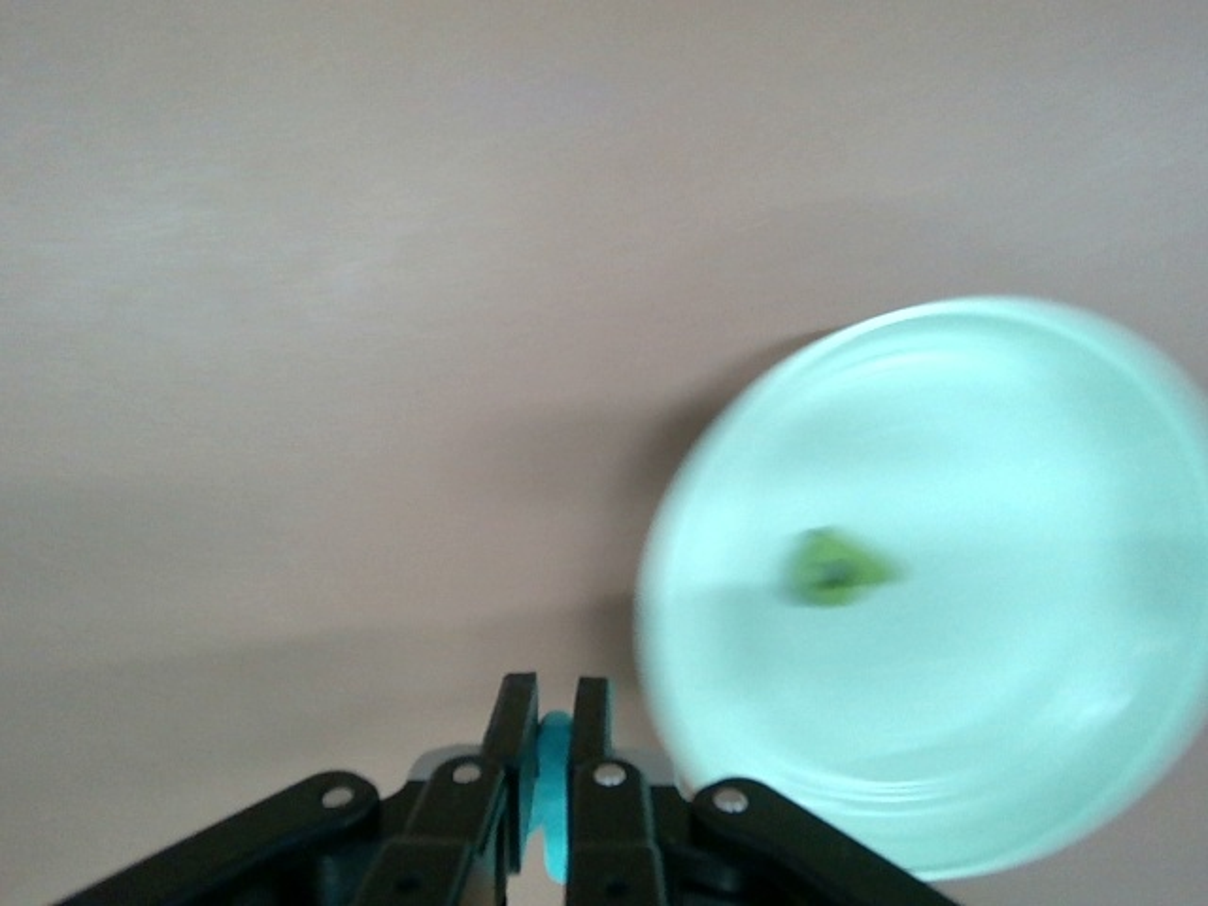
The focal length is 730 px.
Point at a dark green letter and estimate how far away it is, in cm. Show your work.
Location: (833, 569)
Endpoints: (796, 555), (867, 590)
Size in pixels = sqrt((867 - 796)^2 + (590 - 555)^2) = 79 px
Real size ≈ 2.8 cm
Depth = focal length * real size / size in pixels = 730 * 2.8 / 79 = 25.9 cm
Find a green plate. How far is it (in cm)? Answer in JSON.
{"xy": [984, 757], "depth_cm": 26.8}
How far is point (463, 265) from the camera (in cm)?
23.4
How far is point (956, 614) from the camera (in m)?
0.26
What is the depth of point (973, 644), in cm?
26.1
